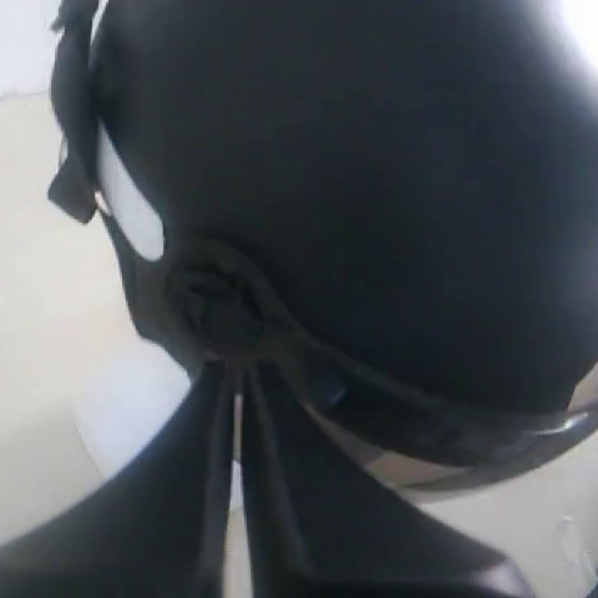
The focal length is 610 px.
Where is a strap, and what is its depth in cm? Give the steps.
Pixel: (76, 121)
Opposite edges: (55, 111), (97, 112)
Size in the image = √((97 - 55)² + (112 - 111)²) = 42 px
Real size ≈ 1.4 cm
Depth = focal length · real size / size in the image = 610 · 1.4 / 42 = 20.3 cm
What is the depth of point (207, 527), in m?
0.061
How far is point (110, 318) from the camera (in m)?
0.538
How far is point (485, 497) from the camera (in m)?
0.523
